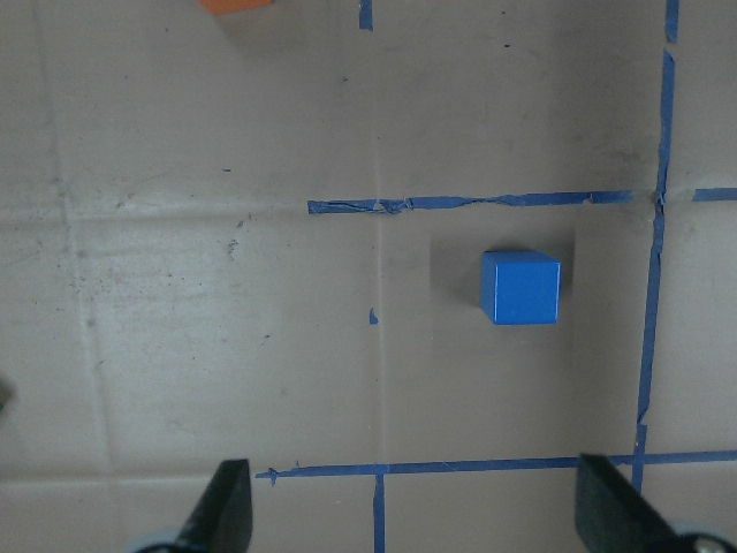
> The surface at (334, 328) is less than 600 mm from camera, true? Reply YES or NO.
YES
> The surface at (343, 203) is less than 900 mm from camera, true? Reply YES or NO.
YES
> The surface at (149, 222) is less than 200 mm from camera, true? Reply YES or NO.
NO
